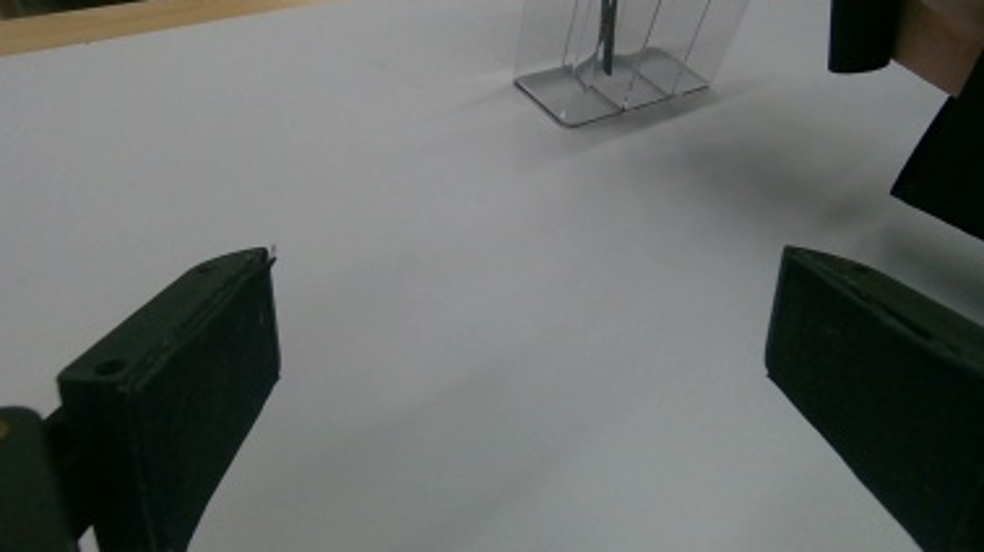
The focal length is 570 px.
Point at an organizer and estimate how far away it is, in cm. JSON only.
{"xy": [623, 50], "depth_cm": 30.3}
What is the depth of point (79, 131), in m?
0.286
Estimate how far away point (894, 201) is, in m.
0.305
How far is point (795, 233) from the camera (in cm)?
28.0
